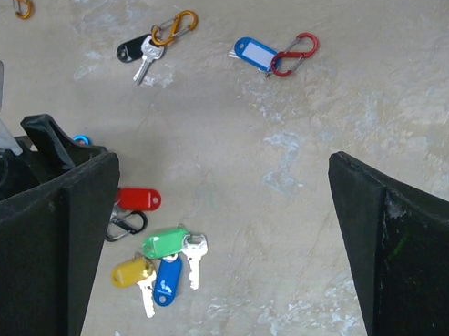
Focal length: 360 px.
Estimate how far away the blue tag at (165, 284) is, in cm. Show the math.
Real size ≈ 4.1 cm
Edge pixels: (161, 306), (171, 262)
Apparent size = √((171 − 161)² + (306 − 262)²) = 45 px
Distance = focal length × real size ÷ apparent size = 360 × 4.1 ÷ 45 = 32.8 cm
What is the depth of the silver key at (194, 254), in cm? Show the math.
Real size ≈ 5.2 cm
Edge pixels: (194, 234), (194, 289)
Apparent size = 289 − 234 = 55 px
Distance = focal length × real size ÷ apparent size = 360 × 5.2 ÷ 55 = 34.0 cm
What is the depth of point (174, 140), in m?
0.36
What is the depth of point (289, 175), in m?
0.33
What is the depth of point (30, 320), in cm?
8.5
